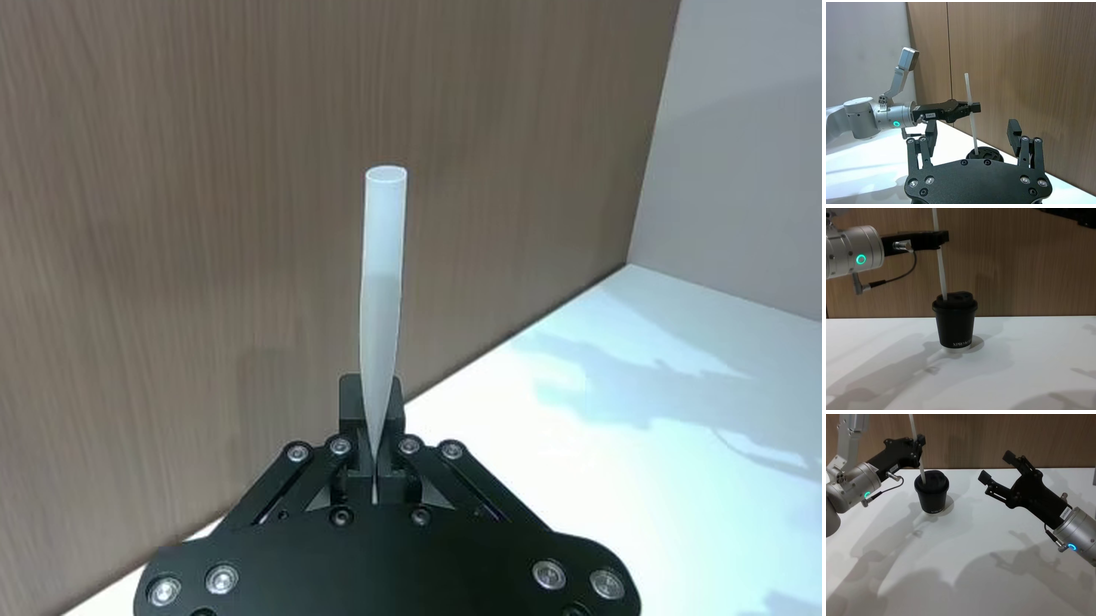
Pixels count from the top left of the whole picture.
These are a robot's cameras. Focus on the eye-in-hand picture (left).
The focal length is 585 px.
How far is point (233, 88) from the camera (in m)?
0.303
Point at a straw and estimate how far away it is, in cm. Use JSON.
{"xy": [382, 278], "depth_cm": 14.1}
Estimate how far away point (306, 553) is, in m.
0.100
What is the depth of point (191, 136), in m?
0.297
